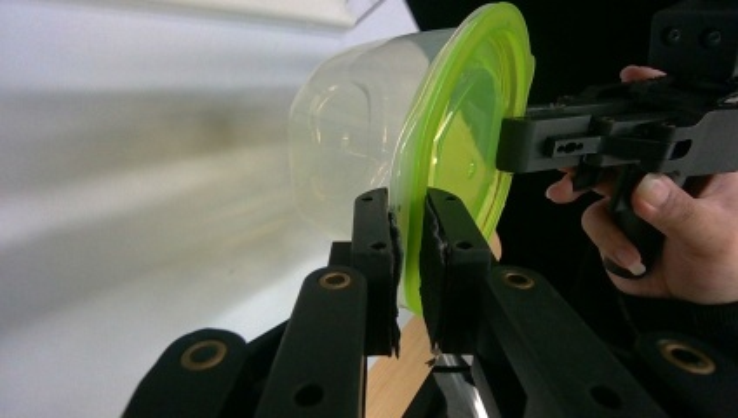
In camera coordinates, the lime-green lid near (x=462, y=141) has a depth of 16 cm.
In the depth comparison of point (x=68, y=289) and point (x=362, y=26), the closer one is point (x=68, y=289).
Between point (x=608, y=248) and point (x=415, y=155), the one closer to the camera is point (x=415, y=155).
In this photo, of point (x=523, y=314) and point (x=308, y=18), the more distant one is point (x=308, y=18).
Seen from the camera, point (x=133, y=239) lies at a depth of 15 cm.
